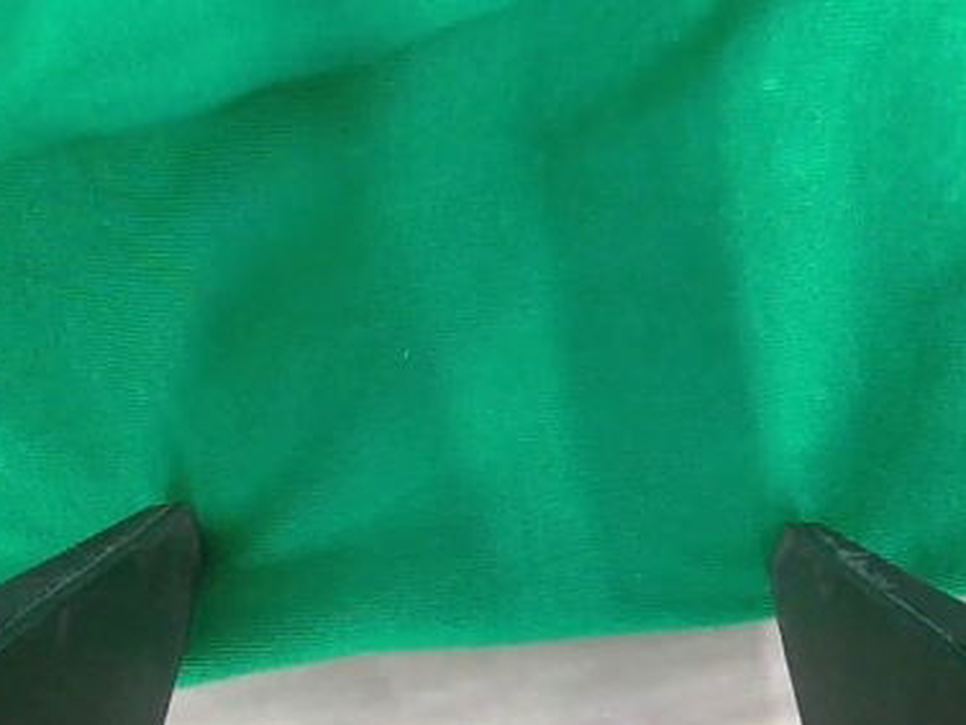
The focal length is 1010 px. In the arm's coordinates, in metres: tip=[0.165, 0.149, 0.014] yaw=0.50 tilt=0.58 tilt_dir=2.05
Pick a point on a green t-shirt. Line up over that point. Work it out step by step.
Green t-shirt: at (516, 211)
Going straight down, the gripper lands at: (482, 550)
Error right in the picture ≈ 0.005 m
Error up in the picture ≈ 0.049 m
Picture right, in the arm's axes = (cos(yaw), sin(yaw)) = (cos(0.50), sin(0.50)) = (0.878, 0.479)
Picture up, in the arm's axes = (-sin(yaw), cos(yaw)) = (-0.479, 0.878)
Move = error right · picture right + error up · picture up = 0.005 · (0.878, 0.479) + 0.049 · (-0.479, 0.878) = (-0.019, 0.045) m
New position = tip + move = (0.165, 0.149) + (-0.019, 0.045) = (0.146, 0.194) m
Length of the move = √((-0.019)² + 0.045²) = 0.049 m
Lined up already (within 0.02 m)? 0.049 ≥ 0.02, so no
